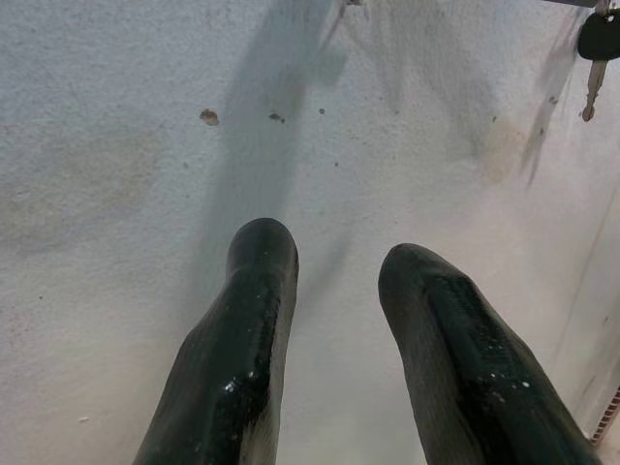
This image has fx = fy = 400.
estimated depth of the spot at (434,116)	27.2 cm
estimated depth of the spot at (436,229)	32.2 cm
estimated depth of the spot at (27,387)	20.4 cm
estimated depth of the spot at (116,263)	20.1 cm
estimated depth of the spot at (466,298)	7.0 cm
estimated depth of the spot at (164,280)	21.9 cm
